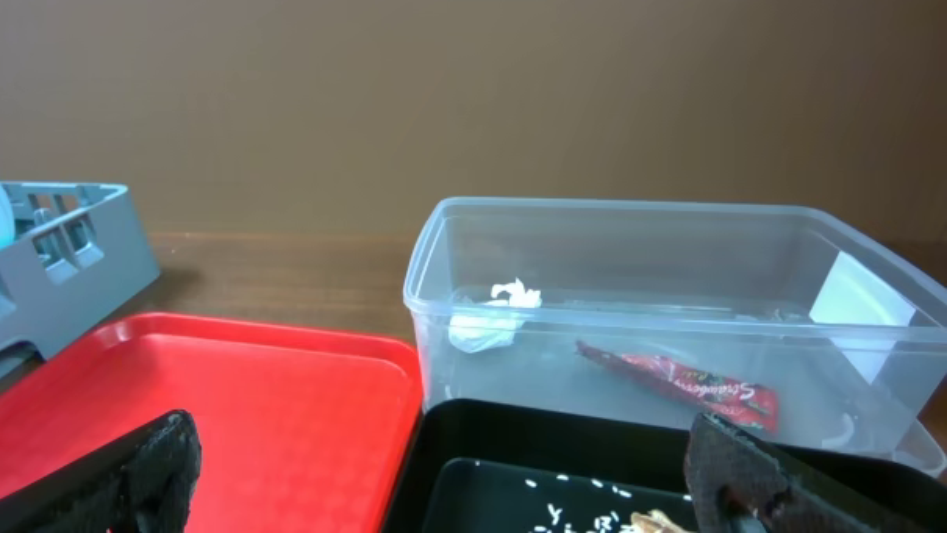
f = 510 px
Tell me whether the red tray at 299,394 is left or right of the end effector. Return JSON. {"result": "left"}
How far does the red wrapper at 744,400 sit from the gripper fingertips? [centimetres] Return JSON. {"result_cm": 28.1}
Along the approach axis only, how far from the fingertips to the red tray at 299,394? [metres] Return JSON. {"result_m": 0.224}
